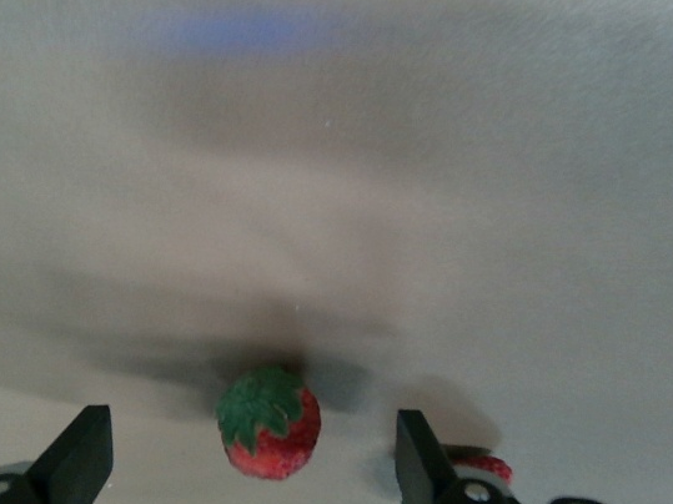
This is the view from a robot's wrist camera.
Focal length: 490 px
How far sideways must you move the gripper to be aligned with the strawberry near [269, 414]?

For the strawberry near [269, 414]: 0.004 m right.

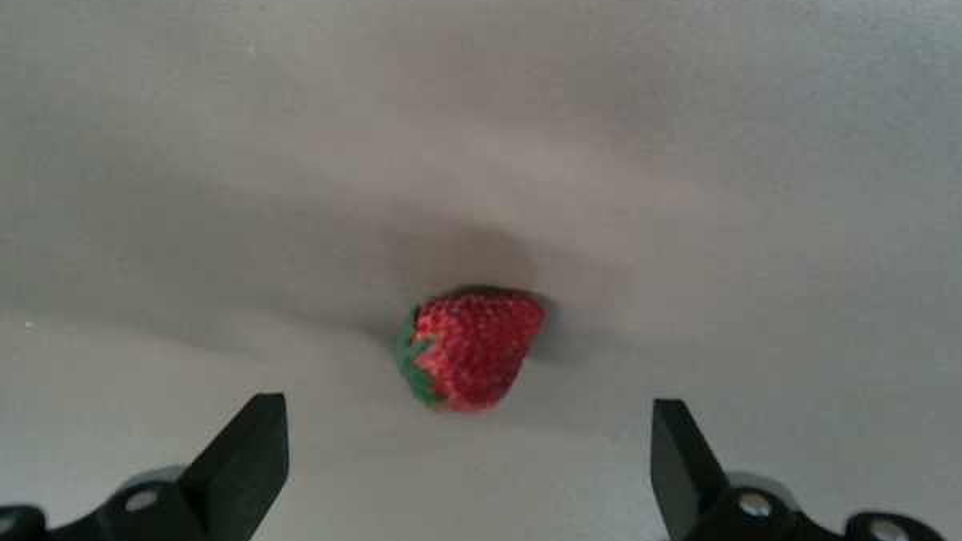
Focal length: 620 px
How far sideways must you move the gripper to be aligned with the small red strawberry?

For the small red strawberry: 0.002 m left.

